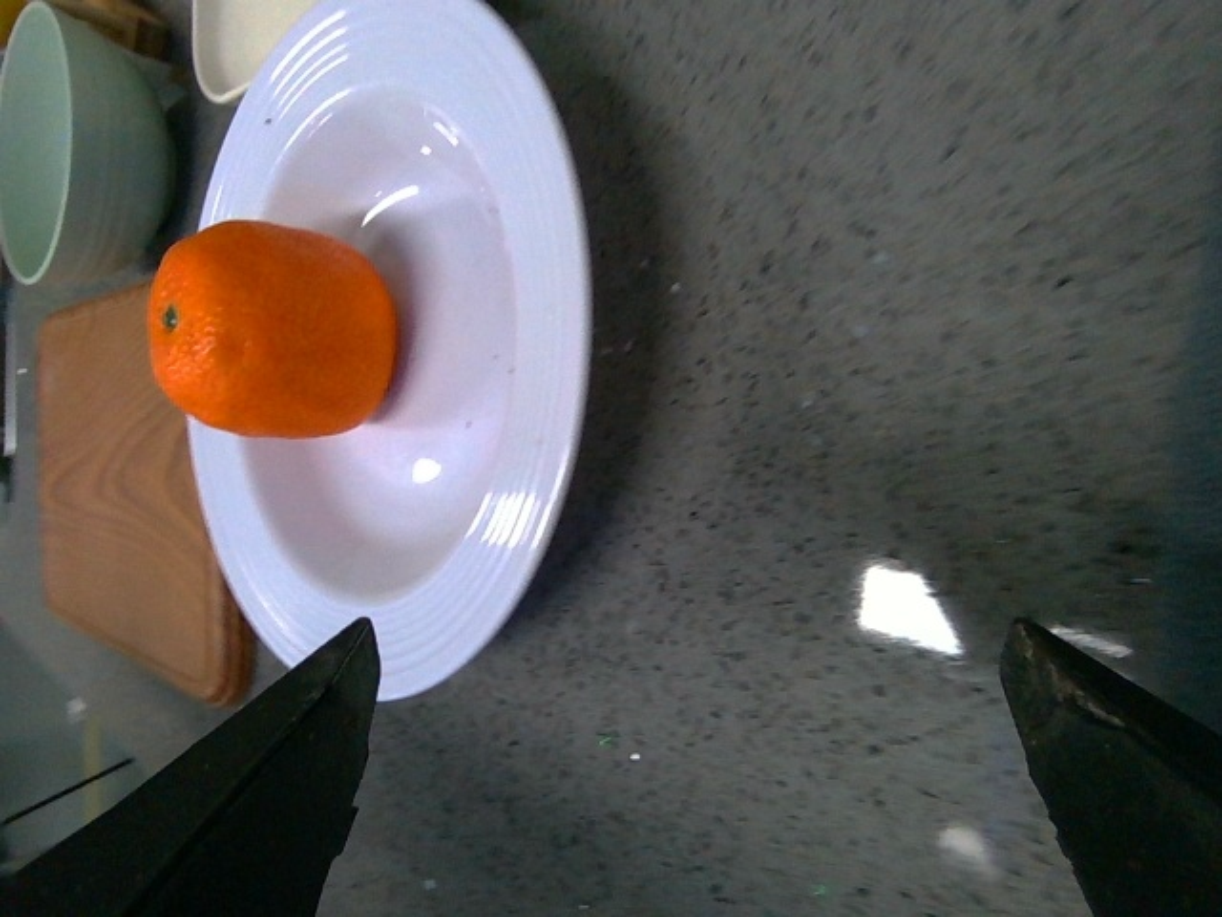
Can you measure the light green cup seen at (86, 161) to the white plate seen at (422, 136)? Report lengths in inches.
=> 8.5 inches
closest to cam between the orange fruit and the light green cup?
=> the orange fruit
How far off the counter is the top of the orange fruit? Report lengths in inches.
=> 3.1 inches
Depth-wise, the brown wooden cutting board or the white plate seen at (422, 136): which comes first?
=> the white plate
